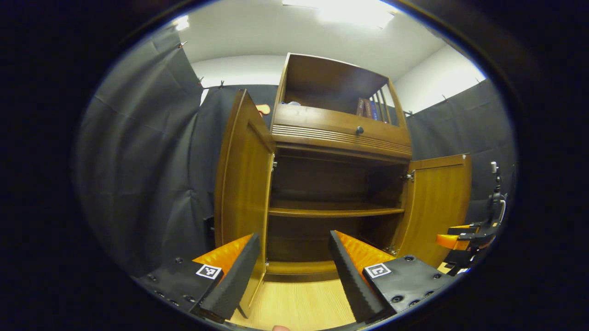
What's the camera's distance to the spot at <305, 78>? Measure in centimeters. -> Around 74.7 cm.
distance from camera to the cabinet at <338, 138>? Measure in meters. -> 0.461 m.
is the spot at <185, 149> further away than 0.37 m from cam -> Yes
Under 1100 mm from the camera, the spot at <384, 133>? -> Yes
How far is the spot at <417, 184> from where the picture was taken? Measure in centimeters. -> 41.2 cm, roughly.
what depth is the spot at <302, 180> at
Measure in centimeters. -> It's about 81.9 cm away.
